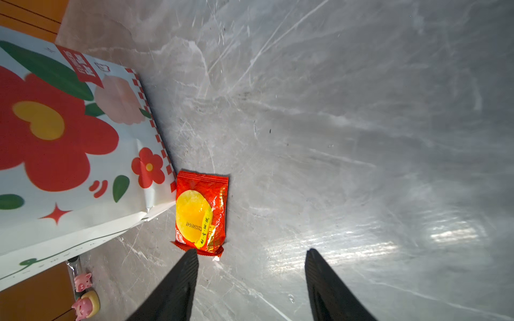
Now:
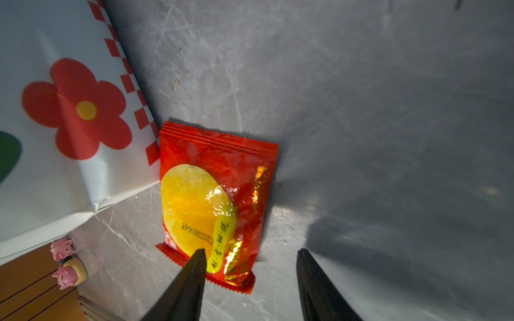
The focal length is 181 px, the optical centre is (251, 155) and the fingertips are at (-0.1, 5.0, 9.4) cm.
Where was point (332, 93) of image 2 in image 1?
[244, 156]
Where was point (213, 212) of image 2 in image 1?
[201, 213]
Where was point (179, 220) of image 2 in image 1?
[184, 220]
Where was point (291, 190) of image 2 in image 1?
[236, 198]
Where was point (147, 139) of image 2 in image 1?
[171, 179]
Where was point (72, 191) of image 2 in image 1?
[141, 202]
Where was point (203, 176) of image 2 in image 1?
[197, 195]
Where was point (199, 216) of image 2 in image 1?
[195, 216]
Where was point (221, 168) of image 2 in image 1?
[205, 190]
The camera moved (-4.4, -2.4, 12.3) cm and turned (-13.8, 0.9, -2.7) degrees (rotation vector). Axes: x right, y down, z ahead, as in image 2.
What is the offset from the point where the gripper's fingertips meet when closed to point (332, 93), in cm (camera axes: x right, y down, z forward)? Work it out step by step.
In image 1: (244, 156)
Lens distortion: small
With the camera's turn undone = (244, 156) rotated by (13.8, -0.9, 2.7) degrees = (242, 111)
Parallax in x = 242 - 332 = -90 px
Pixels from centre = 242 - 251 = -9 px
Depth = (focal length · move right - pixels from centre · move ahead) / parallax = (181 · (-4.4) - (-9) · 12.3) / (-90) = (-796.4 - (-110.7)) / (-90) = -685.7 / (-90) = 7.6 cm
Right of the camera = (x - centre x) · depth / focal length = (332 - 251) · 7.6 / 181 = 3.4 cm
Down from the camera = (y - centre y) · depth / focal length = (93 - 155) · 7.6 / 181 = -2.6 cm
From the fingertips = (right, down, depth) - fingertips = (3.4, -2.6, 7.6) - (-0.1, 5.0, 9.4) = (3.5, -7.6, -1.8) cm
Is that point where the fingertips would close? no
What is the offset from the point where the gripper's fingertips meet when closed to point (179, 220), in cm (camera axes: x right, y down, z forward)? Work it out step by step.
In image 1: (184, 220)
Lens distortion: small
With the camera's turn undone = (184, 220) rotated by (13.8, -0.9, 2.7) degrees = (182, 171)
Parallax in y = 171 - 220 = -49 px
Pixels from centre = 171 - 155 = 16 px
Depth = (focal length · move down - pixels from centre · move ahead) / parallax = (181 · (-2.4) - 16 · 12.3) / (-49) = (-434.4 - 196.8) / (-49) = -631.2 / (-49) = 12.9 cm
Right of the camera ≈ -5.1 cm
Down from the camera ≈ 4.3 cm
From the fingertips = (right, down, depth) - fingertips = (-5.1, 4.3, 12.9) - (-0.1, 5.0, 9.4) = (-5.0, -0.7, 3.5) cm
Is that point where the fingertips would close? no
